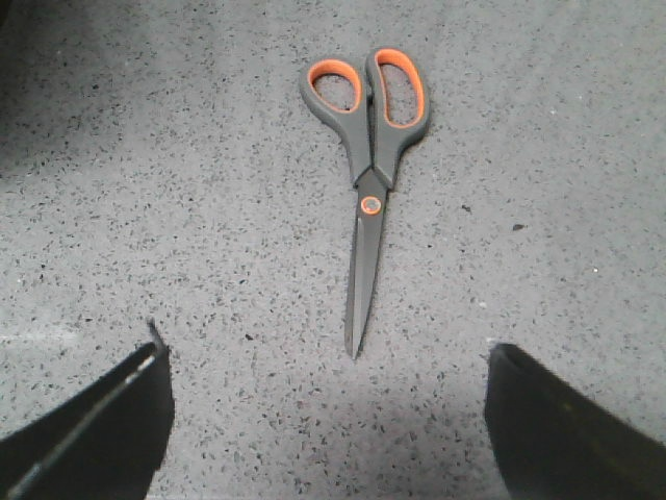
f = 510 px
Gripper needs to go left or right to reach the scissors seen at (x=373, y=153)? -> Right.
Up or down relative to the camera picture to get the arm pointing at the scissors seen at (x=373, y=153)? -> Up.
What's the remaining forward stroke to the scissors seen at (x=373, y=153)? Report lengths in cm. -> 18.9 cm.
